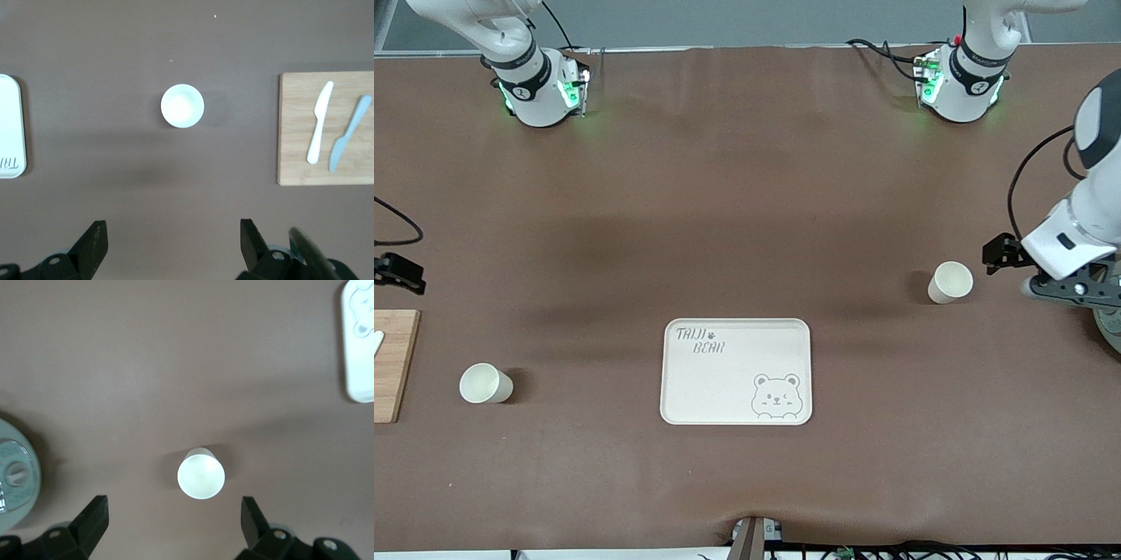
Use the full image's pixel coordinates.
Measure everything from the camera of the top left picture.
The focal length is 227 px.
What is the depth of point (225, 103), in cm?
47.8
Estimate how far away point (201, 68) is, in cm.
47.0
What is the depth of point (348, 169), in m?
0.482
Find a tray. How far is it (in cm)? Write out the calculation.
Pixel: (10, 125)
Opposite edges: (13, 78), (13, 178)
Size in the image = 178 - 78 = 100 px
Real size ≈ 21.4 cm
Distance from the camera = focal length · real size / size in the image = 227 · 21.4 / 100 = 48.6 cm
